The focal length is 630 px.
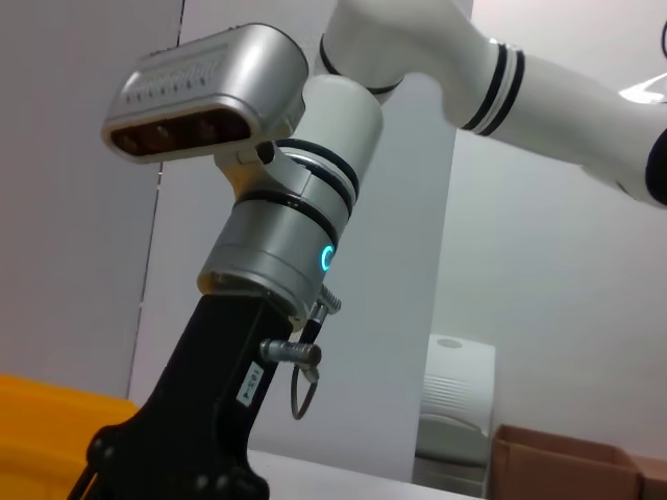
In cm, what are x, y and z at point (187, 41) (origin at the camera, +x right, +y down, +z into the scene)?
(-20.0, -30.3, 91.4)

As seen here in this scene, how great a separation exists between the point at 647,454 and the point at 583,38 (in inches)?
74.06

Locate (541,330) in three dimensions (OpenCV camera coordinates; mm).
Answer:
(1012, 368, 3013)

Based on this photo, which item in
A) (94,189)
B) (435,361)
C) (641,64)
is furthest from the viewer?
(435,361)

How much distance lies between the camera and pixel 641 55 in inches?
103.80

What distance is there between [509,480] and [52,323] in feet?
7.960

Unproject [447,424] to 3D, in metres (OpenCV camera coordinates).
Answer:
(0.538, 0.766, 2.842)

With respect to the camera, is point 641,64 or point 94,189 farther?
point 641,64

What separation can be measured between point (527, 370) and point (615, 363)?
39.0cm

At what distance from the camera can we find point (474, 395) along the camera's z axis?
2916 mm

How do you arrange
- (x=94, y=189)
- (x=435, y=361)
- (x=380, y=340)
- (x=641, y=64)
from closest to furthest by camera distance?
(x=94, y=189) → (x=380, y=340) → (x=641, y=64) → (x=435, y=361)

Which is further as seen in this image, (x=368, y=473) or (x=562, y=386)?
(x=562, y=386)

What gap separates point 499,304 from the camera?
119.77 inches

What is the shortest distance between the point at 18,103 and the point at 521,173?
8.850ft

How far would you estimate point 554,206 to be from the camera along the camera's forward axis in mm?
2993

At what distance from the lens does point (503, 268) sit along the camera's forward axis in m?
3.035

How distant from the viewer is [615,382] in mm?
2959

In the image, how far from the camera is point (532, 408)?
9.886 ft

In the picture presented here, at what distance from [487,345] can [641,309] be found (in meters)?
0.709

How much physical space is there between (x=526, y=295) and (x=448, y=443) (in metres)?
0.793

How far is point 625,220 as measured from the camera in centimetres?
294.9

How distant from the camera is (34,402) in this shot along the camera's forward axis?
0.522m
